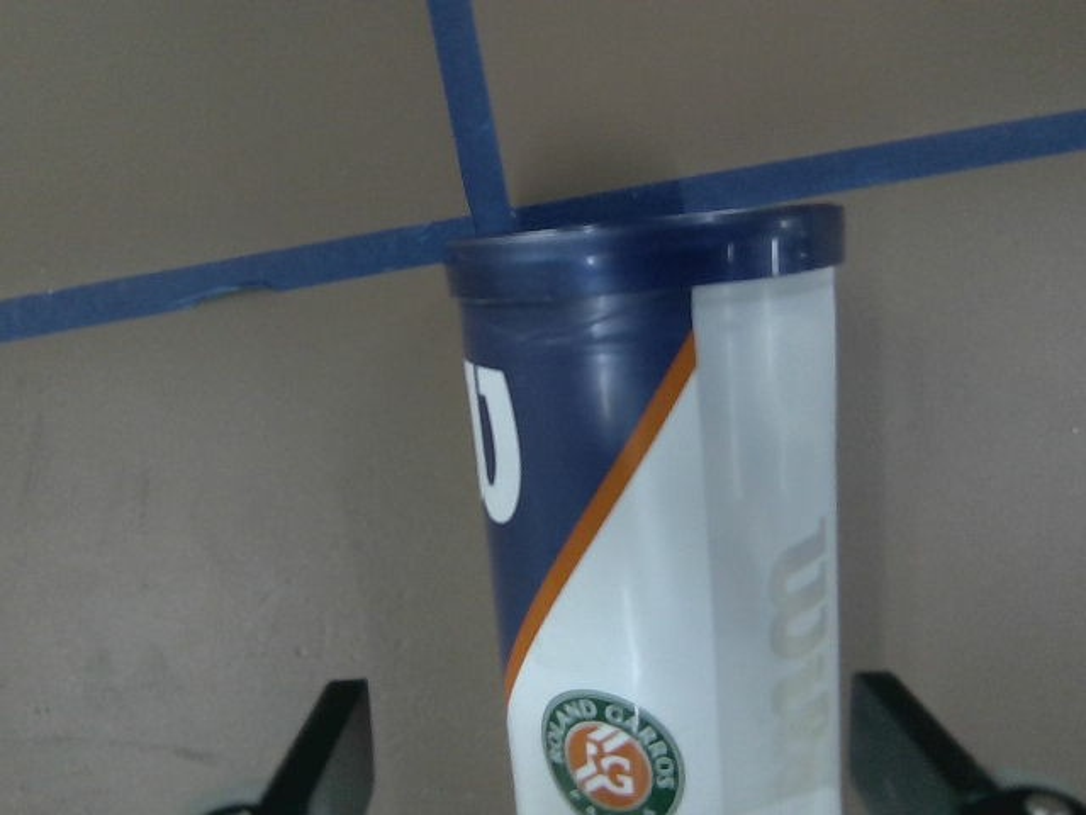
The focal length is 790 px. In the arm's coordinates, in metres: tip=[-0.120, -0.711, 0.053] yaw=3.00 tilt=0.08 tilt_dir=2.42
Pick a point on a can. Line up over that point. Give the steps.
Can: pixel (650, 360)
Going straight down, the gripper lands at: (604, 693)
Offset right in the image ≈ 0.006 m
Offset up in the image ≈ 0.069 m
Image right, in the arm's axes = (cos(yaw), sin(yaw)) = (cos(3.00), sin(3.00)) = (-0.990, 0.141)
Image up, in the arm's axes = (-sin(yaw), cos(yaw)) = (-0.141, -0.990)
Move = offset right × image right + offset up × image up = 0.006 × (-0.990, 0.141) + 0.069 × (-0.141, -0.990) = (-0.016, -0.067) m
Target = tip + move = (-0.120, -0.711) + (-0.016, -0.067) = (-0.136, -0.778) m
Length of the move = √((-0.016)² + (-0.067)²) = 0.069 m
Already lined up (within 0.02 m)? 0.069 ≥ 0.02, so no
